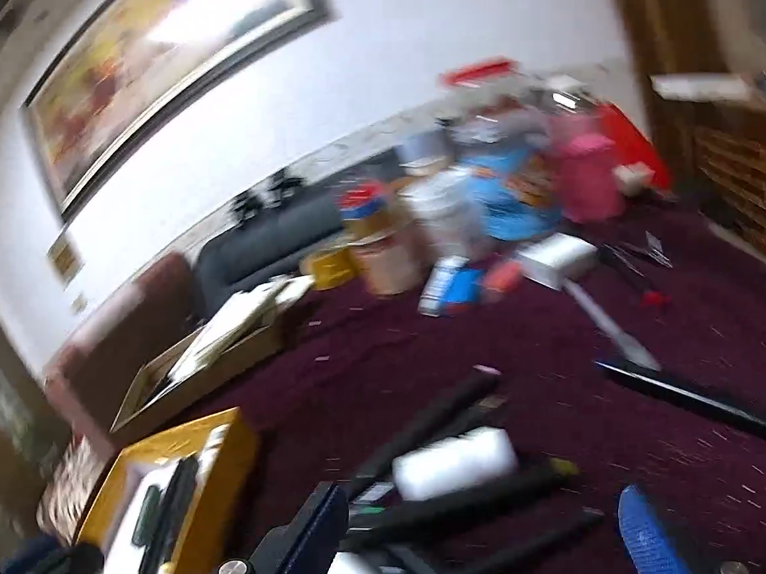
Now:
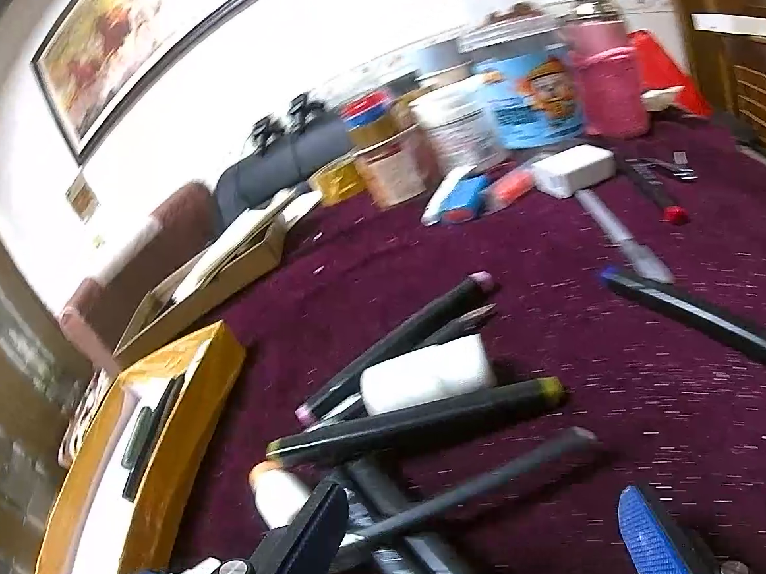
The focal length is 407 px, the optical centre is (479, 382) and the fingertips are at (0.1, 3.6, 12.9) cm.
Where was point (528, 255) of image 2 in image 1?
[527, 347]
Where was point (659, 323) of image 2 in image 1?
[651, 405]
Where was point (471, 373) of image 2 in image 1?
[497, 461]
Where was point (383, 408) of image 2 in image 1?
[419, 495]
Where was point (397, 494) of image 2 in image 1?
[438, 566]
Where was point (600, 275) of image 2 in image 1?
[595, 364]
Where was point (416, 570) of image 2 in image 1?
out of view
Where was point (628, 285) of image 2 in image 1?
[620, 372]
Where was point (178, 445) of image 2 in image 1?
[203, 530]
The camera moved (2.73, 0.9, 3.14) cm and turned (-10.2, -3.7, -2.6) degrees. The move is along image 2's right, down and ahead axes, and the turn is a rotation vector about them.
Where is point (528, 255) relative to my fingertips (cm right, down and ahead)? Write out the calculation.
Match in image 1: (527, 347)
Lens distortion: small
Corrected for the turn = (527, 347) rotated by (10.2, 3.7, 2.6) degrees = (559, 274)
Shift in x = 559 - 528 = 31 px
Pixels from centre = 559 - 479 = 80 px
Depth = (focal length * move right - pixels from centre * move ahead) / shift = (407 * 2.73 - 80 * 3.14) / 31 = (1111.11 - 251.2) / 31 = 859.91 / 31 = 27.7 cm
Right of the camera ≈ 3.5 cm
Down from the camera ≈ -9.0 cm
Offset = (right, down, depth) - fingertips = (3.5, -9.0, 27.7) - (0.1, 3.6, 12.9) = (3.4, -12.6, 14.8) cm
Would the fingertips close on that exact spot? no
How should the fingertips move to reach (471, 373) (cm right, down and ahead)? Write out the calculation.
Match in image 1: (497, 461)
Lens distortion: small
Corrected for the turn = (497, 461) rotated by (10.2, 3.7, 2.6) degrees = (521, 389)
Shift in x = 521 - 471 = 50 px
Pixels from centre = 521 - 479 = 42 px
Depth = (focal length * move right - pixels from centre * move ahead) / shift = (407 * 2.73 - 42 * 3.14) / 50 = (1111.11 - 131.88) / 50 = 979.23 / 50 = 19.6 cm
Right of the camera = (x - centre x) * depth / focal length = (471 - 479) * 19.6 / 407 = -0.4 cm
Down from the camera = (y - centre y) * depth / focal length = (373 - 382) * 19.6 / 407 = -0.4 cm
Offset = (right, down, depth) - fingertips = (-0.4, -0.4, 19.6) - (0.1, 3.6, 12.9) = (-0.5, -4.0, 6.7) cm
Would the fingertips close on that exact spot? no
